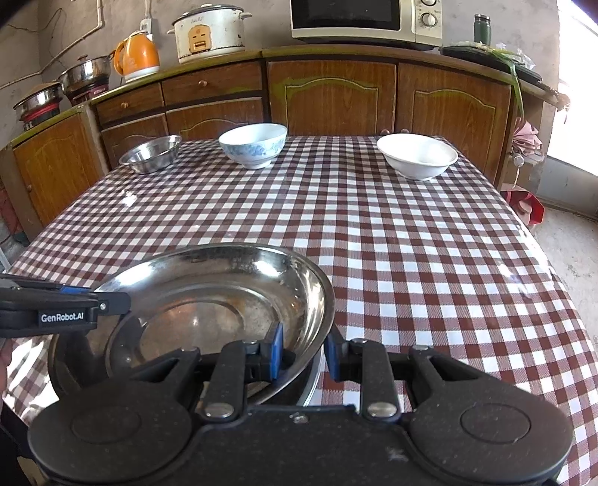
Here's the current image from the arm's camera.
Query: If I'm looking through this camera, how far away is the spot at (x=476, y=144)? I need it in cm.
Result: The depth is 68.0 centimetres.
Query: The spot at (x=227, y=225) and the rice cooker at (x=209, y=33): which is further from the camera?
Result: The rice cooker at (x=209, y=33), it's more distant.
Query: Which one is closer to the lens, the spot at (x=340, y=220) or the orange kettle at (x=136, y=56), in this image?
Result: The spot at (x=340, y=220) is nearer.
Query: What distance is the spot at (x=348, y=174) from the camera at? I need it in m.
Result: The camera is 0.474 metres from the spot at (x=348, y=174).
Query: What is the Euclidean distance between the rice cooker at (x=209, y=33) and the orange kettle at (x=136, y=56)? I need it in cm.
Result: It's about 35.8 centimetres.
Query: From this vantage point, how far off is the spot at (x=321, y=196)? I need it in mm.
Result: It's about 420 millimetres away.
